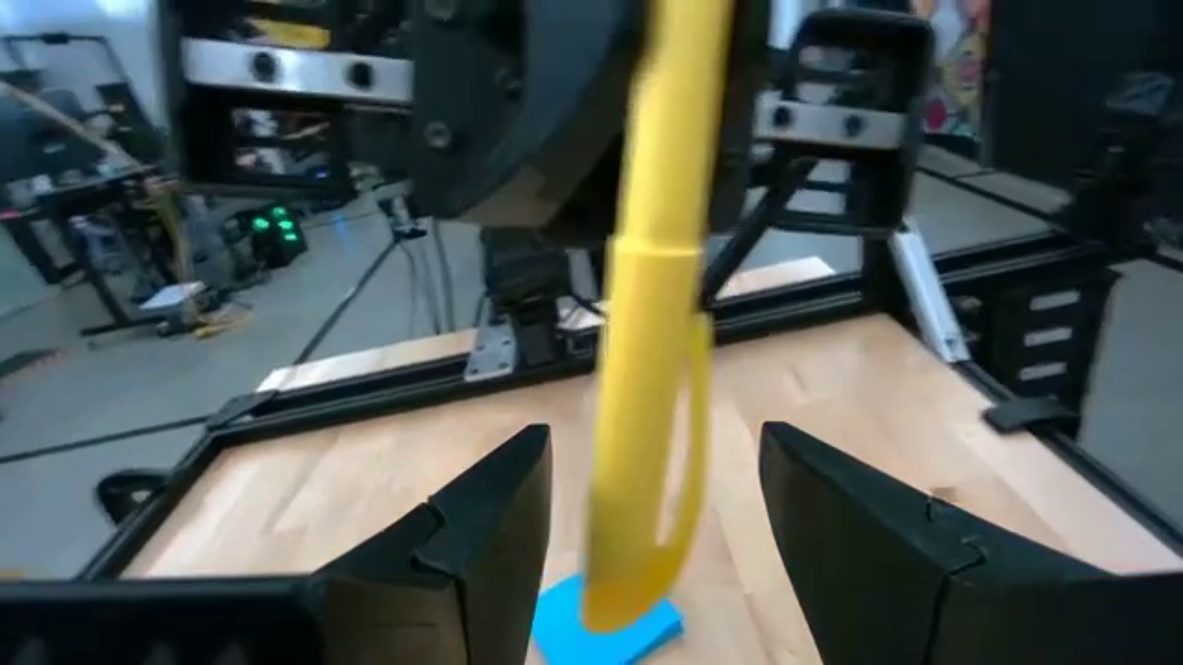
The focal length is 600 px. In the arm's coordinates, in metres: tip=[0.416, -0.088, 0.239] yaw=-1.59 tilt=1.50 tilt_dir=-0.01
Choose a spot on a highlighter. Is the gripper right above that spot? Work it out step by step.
Highlighter: at (657, 314)
Where the gripper would land: (651, 442)
Error right in the image ≈ 0.004 m
Error up in the image ≈ -0.021 m (as if seen from straight overhead; perspective puts the point's pixel above the landing spot)
Image right, in the arm's axes = (cos(yaw), sin(yaw)) = (cos(-1.59), sin(-1.59)) = (-0.019, -1.000)
Image up, in the arm's axes = (-sin(yaw), cos(yaw)) = (1.000, -0.019)
Move = error right × image right + error up × image up = 0.004 × (-0.019, -1.000) + (-0.021) × (1.000, -0.019) = (-0.021, -0.004) m
New position = tip + move = (0.416, -0.088) + (-0.021, -0.004) = (0.395, -0.092) m
Distance to move = √((-0.021)² + (-0.004)²) = 0.021 m
Lined up (within 0.02 m)? 0.021 ≥ 0.02, so no
